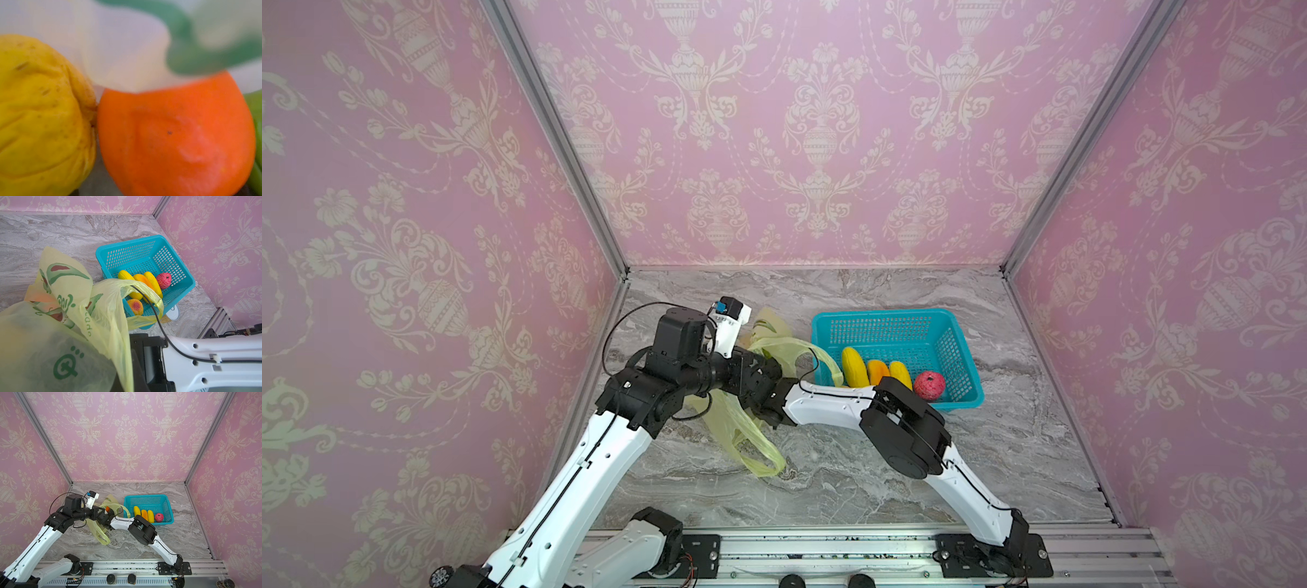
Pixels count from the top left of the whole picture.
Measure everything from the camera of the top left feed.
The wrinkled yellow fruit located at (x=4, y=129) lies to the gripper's left.
